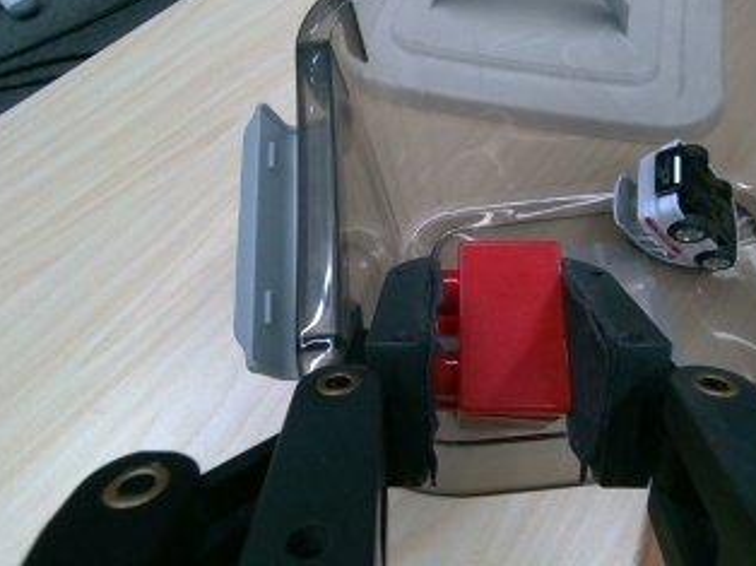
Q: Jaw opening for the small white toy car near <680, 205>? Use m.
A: Around 0.060 m across.
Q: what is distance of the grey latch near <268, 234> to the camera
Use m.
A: The grey latch near <268, 234> sits about 0.153 m away.
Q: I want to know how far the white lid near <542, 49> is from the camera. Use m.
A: Approximately 0.321 m.
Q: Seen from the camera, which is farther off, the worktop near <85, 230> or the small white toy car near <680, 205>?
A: The worktop lies farther out.
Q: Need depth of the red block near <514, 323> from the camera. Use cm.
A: The camera is 10.2 cm from the red block near <514, 323>.
